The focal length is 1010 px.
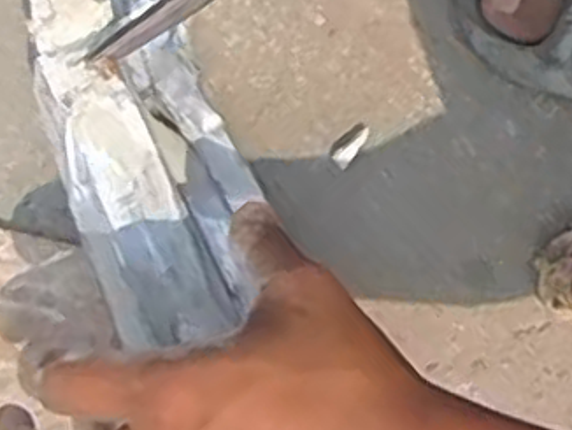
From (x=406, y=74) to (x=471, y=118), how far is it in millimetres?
40

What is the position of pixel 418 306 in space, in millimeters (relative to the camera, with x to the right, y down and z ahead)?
(61, 42, 475)

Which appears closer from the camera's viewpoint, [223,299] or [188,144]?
[223,299]

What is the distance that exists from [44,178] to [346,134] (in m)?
0.150

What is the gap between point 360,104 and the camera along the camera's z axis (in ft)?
1.668

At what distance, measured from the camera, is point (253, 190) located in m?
0.455

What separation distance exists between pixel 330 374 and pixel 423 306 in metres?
0.181

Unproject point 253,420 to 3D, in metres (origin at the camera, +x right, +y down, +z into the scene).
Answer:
(-0.010, 0.061, 0.303)

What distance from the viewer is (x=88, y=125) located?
16.65 inches

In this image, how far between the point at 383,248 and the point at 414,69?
0.098 m

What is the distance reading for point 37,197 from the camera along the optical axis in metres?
0.482

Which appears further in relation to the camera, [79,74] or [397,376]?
[79,74]

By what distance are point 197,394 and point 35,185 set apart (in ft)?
0.699

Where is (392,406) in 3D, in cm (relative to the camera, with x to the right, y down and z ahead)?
(3.0, 5.4, 29.3)

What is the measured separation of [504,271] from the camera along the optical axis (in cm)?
48.6

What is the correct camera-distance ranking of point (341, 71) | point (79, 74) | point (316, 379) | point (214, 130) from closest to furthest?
point (316, 379), point (79, 74), point (214, 130), point (341, 71)

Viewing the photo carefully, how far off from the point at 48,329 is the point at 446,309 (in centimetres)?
18.3

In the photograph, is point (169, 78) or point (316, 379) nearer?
point (316, 379)

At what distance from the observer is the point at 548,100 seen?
51.3 centimetres

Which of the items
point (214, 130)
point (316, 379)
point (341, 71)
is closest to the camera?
point (316, 379)

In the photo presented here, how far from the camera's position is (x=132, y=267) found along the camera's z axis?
418mm

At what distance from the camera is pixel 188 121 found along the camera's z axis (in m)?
0.469

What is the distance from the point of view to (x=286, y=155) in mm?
498
